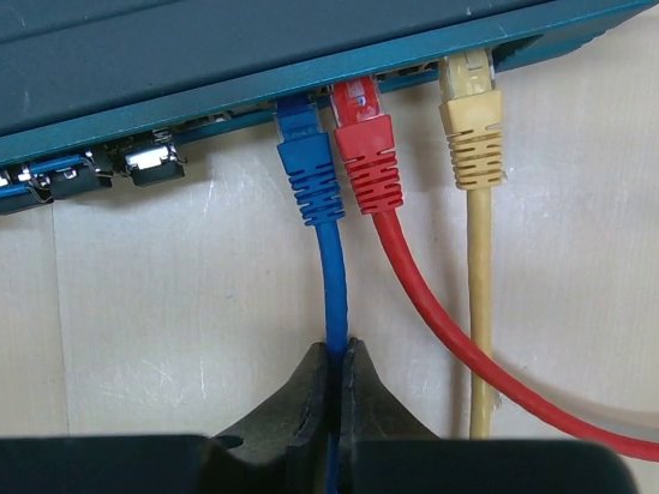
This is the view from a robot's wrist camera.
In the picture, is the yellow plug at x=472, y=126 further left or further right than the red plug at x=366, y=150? Right
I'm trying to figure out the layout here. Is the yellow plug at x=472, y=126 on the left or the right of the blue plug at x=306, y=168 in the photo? Right
